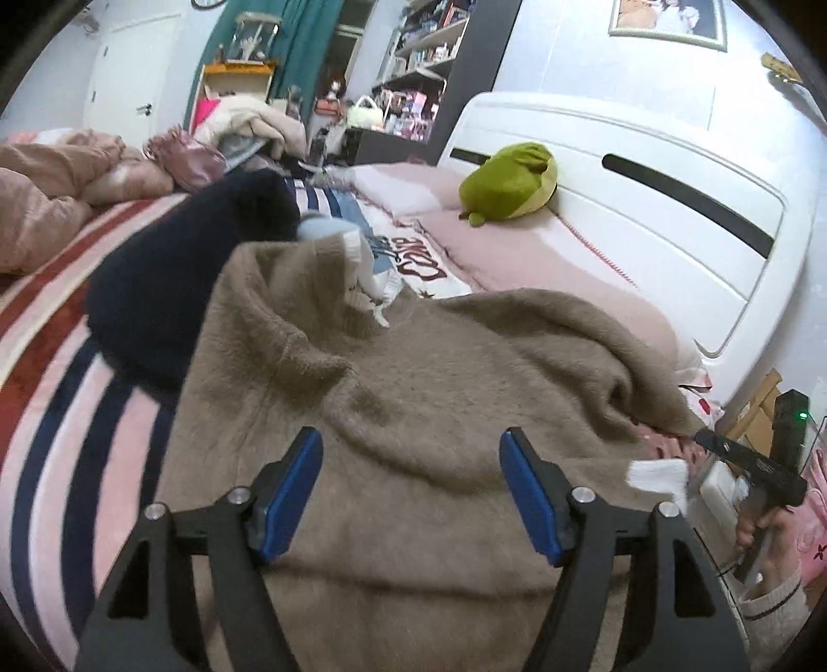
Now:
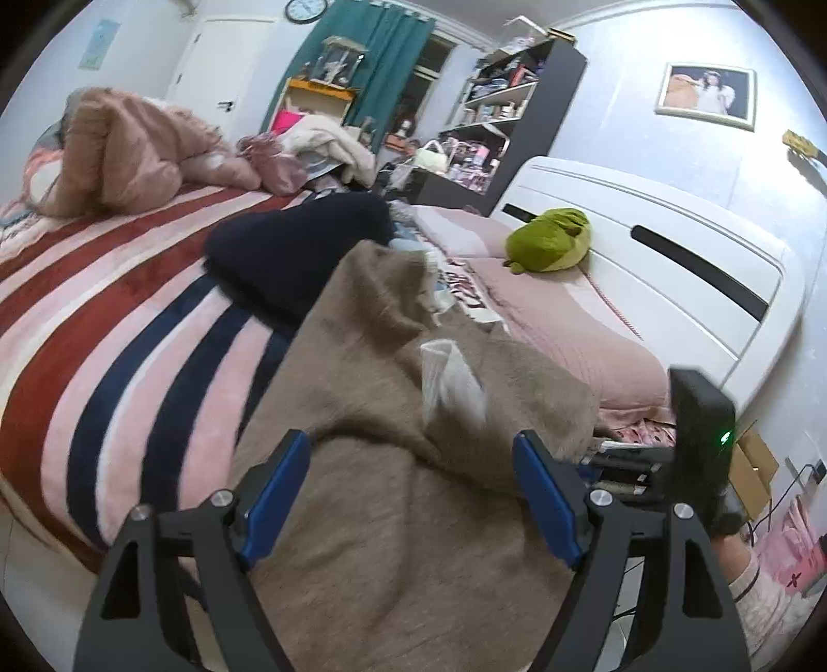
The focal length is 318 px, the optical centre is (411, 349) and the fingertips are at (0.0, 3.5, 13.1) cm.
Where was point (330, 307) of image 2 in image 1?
[211, 363]
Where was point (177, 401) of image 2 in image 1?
[73, 532]
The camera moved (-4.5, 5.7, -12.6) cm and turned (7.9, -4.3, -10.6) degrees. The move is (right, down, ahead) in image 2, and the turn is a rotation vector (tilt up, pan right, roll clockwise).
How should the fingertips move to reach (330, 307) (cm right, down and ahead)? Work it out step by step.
In image 1: (211, 363)
Lens distortion: too large to triangulate
Depth by eye ~ 32.5 cm
Right of the camera ~ -8.5 cm
Down from the camera ~ -4.4 cm
From the fingertips = (right, down, depth) - fingertips = (-8.5, -4.4, 32.5) - (0.0, 3.5, 13.1) = (-8.5, -7.9, 19.4) cm
Would the fingertips close on that exact spot? no
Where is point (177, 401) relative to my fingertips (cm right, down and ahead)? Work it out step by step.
In image 1: (73, 532)
Lens distortion: too large to triangulate
Depth by eye ~ 20.0 cm
Right of the camera ~ -18.7 cm
Down from the camera ~ 4.2 cm
From the fingertips = (right, down, depth) - fingertips = (-18.7, 4.2, 20.0) - (0.0, 3.5, 13.1) = (-18.7, 0.7, 6.9) cm
Would the fingertips close on that exact spot? no
